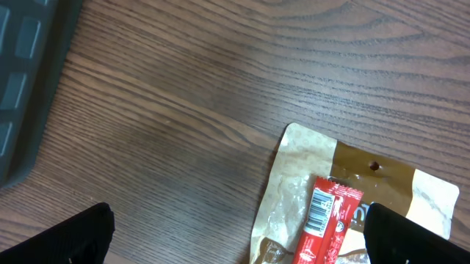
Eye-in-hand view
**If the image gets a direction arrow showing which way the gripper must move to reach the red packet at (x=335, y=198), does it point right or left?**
right

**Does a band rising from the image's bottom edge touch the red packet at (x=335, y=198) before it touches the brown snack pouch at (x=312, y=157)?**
yes

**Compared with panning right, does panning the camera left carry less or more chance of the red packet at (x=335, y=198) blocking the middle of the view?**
less

